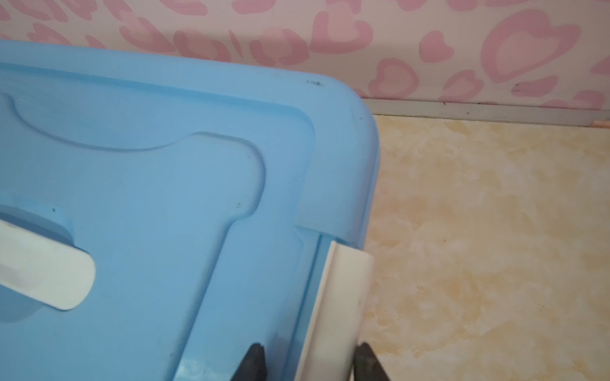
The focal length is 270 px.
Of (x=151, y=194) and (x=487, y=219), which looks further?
(x=487, y=219)

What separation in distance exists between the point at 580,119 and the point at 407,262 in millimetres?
241

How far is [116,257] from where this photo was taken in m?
0.12

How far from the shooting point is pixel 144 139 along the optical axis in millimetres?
147

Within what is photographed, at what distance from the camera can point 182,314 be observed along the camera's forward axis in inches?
4.22

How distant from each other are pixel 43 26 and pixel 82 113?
0.37 metres

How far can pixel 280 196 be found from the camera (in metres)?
0.12

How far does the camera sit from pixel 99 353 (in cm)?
10.8

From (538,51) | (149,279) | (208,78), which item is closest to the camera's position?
(149,279)

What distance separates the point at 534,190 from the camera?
26.3 cm

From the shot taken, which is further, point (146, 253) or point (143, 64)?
point (143, 64)

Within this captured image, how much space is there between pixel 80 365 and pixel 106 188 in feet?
0.24

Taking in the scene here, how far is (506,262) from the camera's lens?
0.802 feet

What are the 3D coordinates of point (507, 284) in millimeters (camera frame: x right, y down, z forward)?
(183, 80, 238)

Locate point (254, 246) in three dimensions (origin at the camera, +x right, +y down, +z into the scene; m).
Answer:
(-0.021, 0.022, 0.113)

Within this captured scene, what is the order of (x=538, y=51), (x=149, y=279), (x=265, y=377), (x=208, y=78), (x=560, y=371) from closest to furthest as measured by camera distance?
1. (x=265, y=377)
2. (x=149, y=279)
3. (x=208, y=78)
4. (x=560, y=371)
5. (x=538, y=51)

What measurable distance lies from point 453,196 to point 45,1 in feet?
1.74

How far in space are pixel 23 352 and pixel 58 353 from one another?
0.02 metres

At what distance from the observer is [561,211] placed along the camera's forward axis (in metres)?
0.25

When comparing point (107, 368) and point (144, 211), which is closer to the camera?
point (107, 368)

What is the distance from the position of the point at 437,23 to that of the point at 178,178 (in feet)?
0.88

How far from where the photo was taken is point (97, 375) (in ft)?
0.34

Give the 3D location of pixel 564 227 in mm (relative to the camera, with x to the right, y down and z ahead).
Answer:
(241, 32, 246)
